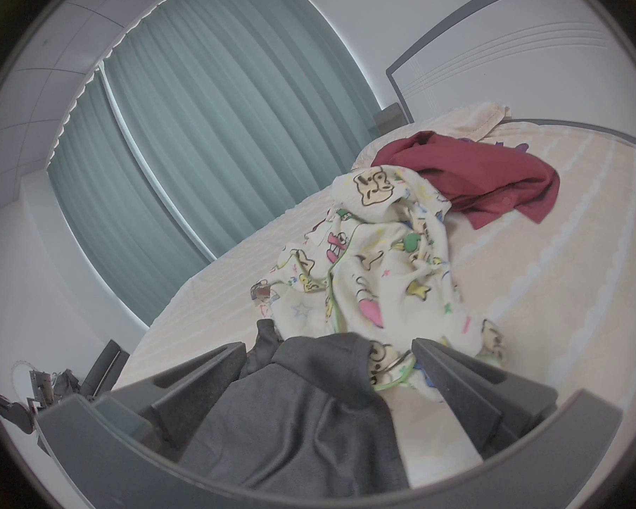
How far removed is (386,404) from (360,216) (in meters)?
0.180

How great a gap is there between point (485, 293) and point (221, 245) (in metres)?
1.646

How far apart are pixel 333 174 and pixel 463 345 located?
1395 mm

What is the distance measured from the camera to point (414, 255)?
0.151 meters

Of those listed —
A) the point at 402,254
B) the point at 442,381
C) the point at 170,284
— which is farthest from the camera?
the point at 170,284

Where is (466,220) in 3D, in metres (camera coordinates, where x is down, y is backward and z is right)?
(-0.050, -0.218, 0.218)

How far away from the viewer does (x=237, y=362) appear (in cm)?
7.9

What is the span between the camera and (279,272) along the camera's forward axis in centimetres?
25.7

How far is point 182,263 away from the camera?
4.776 feet

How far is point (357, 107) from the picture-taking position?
1137 millimetres

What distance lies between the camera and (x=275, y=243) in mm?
635

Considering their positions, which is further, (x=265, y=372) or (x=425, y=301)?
(x=265, y=372)

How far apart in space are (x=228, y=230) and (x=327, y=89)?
4.374 feet

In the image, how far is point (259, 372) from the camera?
155mm

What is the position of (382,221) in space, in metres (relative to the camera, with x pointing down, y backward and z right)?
(-0.035, -0.182, 0.067)

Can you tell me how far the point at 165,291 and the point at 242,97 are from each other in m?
1.918

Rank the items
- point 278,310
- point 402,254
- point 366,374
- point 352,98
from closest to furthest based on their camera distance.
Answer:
point 366,374, point 402,254, point 278,310, point 352,98

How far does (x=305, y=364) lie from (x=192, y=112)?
5.500 ft

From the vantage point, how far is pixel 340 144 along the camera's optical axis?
1244mm

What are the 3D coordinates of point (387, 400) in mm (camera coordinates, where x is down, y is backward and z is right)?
(116, -115, 54)

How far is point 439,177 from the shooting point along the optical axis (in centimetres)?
17.9

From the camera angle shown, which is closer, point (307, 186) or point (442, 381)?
point (442, 381)
